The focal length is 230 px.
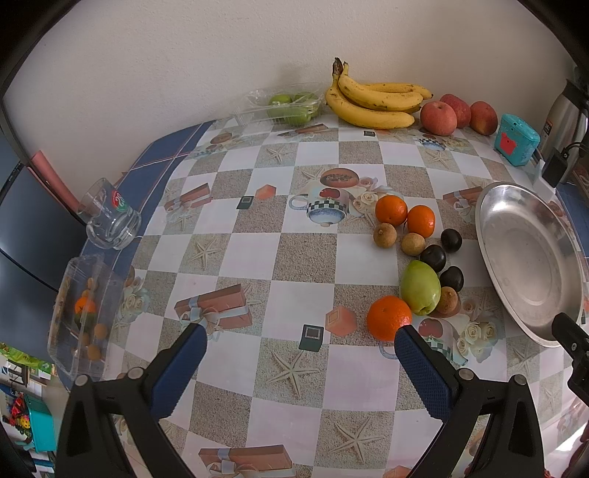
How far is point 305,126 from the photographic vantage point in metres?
0.377

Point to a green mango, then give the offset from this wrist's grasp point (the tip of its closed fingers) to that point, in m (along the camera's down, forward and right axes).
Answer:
(420,288), offset (-0.010, 0.042, 0.105)

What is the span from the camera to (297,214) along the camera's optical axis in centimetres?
27.4

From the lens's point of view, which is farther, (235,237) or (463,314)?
(235,237)

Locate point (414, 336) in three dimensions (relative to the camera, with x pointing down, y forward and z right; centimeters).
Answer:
(3.6, 9.0, 5.3)

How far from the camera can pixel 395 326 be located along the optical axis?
165 millimetres

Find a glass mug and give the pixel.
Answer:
[110, 217]

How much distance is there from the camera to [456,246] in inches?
7.92

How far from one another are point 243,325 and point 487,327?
0.256 m

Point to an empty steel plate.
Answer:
(530, 257)

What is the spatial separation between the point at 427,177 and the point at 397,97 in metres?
0.168

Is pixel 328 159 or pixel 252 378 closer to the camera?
pixel 252 378

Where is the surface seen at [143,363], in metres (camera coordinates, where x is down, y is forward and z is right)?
(0.129, 0.209, -0.191)

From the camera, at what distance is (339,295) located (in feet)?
0.707

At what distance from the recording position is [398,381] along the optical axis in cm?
16.5

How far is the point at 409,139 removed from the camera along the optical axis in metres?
0.312

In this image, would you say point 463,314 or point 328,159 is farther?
point 328,159

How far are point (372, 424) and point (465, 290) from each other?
0.163m

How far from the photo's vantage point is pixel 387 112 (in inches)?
12.37

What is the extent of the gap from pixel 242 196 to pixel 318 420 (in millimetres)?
291
